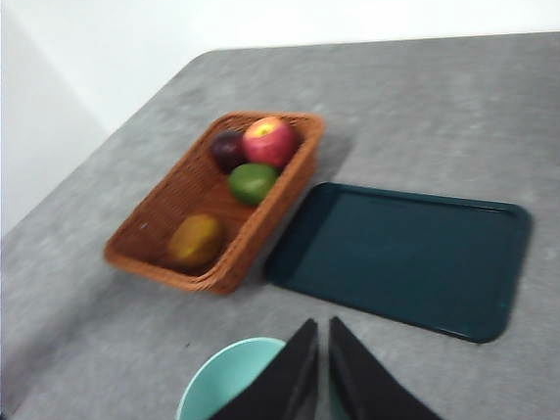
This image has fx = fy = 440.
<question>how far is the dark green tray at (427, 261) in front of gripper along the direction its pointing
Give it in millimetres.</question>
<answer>Around 307 mm.</answer>
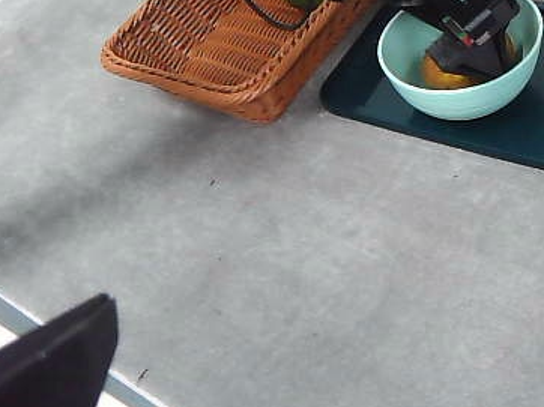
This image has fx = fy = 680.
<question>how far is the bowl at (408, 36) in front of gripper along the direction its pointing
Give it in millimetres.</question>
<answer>Around 417 mm.</answer>
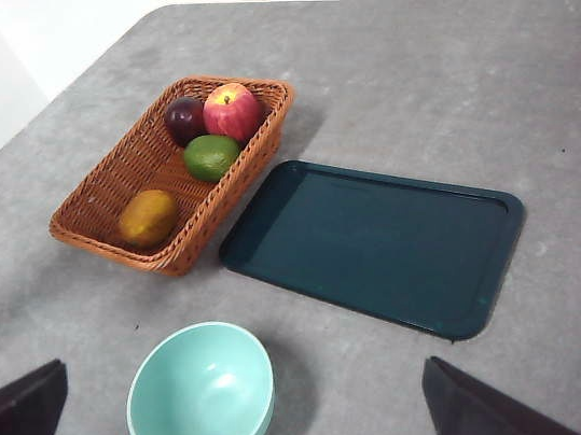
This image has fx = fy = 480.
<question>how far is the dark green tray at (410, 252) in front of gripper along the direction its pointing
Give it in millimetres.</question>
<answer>Around 319 mm.</answer>
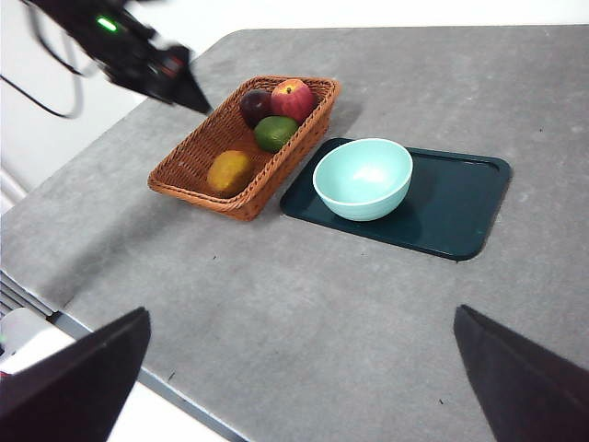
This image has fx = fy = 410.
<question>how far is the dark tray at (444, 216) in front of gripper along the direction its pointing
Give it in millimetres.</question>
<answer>Around 350 mm.</answer>
